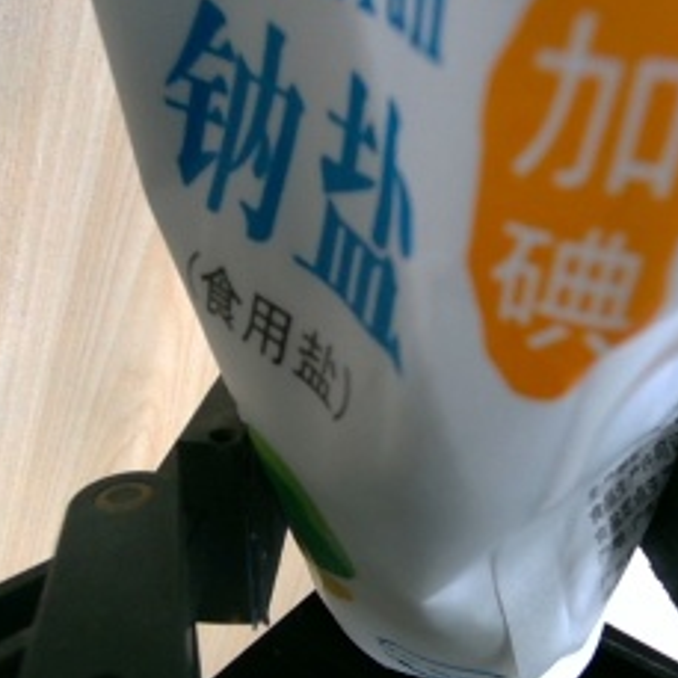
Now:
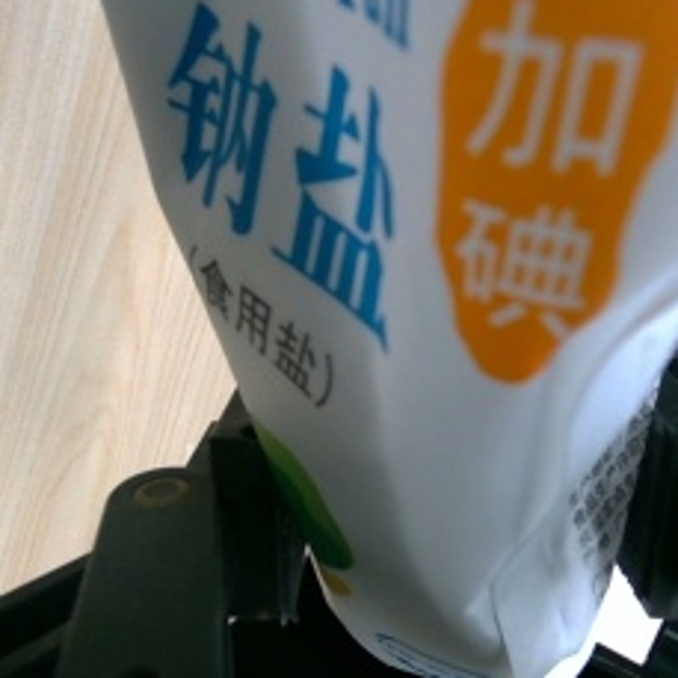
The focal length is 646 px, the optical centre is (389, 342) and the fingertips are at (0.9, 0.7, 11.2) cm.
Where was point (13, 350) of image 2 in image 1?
[57, 343]
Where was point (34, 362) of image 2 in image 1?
[77, 356]
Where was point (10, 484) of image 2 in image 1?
[57, 476]
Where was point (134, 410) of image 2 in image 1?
[178, 405]
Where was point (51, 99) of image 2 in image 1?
[89, 90]
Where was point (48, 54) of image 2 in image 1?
[85, 45]
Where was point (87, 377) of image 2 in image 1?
[130, 372]
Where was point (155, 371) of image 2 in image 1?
[199, 366]
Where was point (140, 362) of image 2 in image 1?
[184, 357]
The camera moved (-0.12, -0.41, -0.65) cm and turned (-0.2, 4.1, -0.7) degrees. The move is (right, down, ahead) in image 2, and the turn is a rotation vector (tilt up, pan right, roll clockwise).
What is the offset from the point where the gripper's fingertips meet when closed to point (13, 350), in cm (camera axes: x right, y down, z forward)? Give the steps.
Match in image 1: (57, 343)
Lens distortion: small
With the camera's turn undone = (57, 343) rotated by (0.2, -4.1, 0.7) degrees = (-4, 336)
Disparity in x = -4 - 13 = -17 px
Pixels from centre = -4 - 389 = -393 px
Depth = (focal length × move right - pixels from centre × move ahead) / disparity = (646 × (-0.12) - (-393) × (-0.65)) / (-17) = (-77.52 - 255.45) / (-17) = -332.97 / (-17) = 19.6 cm
Right of the camera ≈ -11.6 cm
Down from the camera ≈ 0.2 cm
From the fingertips = (right, down, depth) - fingertips = (-11.6, 0.2, 19.6) - (0.9, 0.7, 11.2) = (-12.5, -0.5, 8.4) cm
Would the fingertips close on that exact spot? no
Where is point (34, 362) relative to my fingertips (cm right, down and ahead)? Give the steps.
Match in image 1: (77, 356)
Lens distortion: small
With the camera's turn undone = (77, 356) rotated by (0.2, -4.1, 0.7) degrees = (18, 350)
Disparity in x = 18 - 34 = -16 px
Pixels from centre = 18 - 389 = -371 px
Depth = (focal length × move right - pixels from centre × move ahead) / disparity = (646 × (-0.12) - (-371) × (-0.65)) / (-16) = (-77.52 - 241.15) / (-16) = -318.67 / (-16) = 19.9 cm
Right of the camera = (x - centre x) × depth / focal length = (34 - 389) × 19.9 / 646 = -10.9 cm
Down from the camera = (y - centre y) × depth / focal length = (362 - 342) × 19.9 / 646 = 0.6 cm
From the fingertips = (right, down, depth) - fingertips = (-10.9, 0.6, 19.9) - (0.9, 0.7, 11.2) = (-11.8, -0.1, 8.7) cm
Would the fingertips close on that exact spot? no
